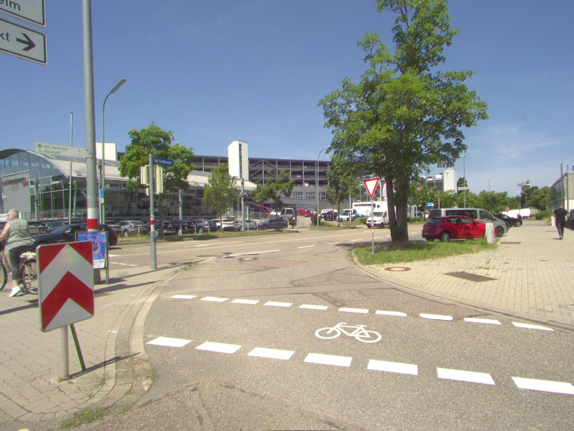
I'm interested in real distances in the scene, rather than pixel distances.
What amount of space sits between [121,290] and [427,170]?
11.7 metres

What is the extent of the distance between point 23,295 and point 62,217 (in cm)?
3962

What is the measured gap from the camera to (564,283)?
7.58 metres

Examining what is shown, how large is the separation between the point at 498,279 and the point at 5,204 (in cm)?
7762

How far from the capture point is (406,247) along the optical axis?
47.7ft

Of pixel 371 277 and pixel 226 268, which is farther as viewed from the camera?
pixel 226 268

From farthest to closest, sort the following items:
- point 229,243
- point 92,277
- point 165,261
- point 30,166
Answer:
1. point 30,166
2. point 229,243
3. point 165,261
4. point 92,277

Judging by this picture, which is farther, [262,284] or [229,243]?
[229,243]

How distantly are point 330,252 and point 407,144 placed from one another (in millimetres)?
5838

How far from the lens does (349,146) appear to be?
14.8 m

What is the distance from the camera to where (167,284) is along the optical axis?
8.71 meters

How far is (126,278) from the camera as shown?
9385 mm

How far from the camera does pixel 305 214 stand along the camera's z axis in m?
76.9

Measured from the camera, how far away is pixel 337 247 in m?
18.5

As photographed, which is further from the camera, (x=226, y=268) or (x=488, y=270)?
(x=226, y=268)

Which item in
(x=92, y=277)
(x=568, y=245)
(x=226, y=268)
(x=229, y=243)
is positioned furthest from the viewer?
(x=229, y=243)

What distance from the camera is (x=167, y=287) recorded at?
827cm

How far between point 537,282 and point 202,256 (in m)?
11.7

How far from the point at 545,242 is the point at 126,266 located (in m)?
18.5

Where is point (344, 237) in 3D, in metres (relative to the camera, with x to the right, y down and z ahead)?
(4.67, 1.69, 28.37)

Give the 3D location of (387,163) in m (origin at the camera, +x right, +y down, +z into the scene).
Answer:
(4.50, -2.24, 15.59)

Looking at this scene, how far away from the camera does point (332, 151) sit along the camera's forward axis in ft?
58.5

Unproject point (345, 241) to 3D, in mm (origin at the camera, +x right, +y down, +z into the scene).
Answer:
(3847, 1663, 22861)
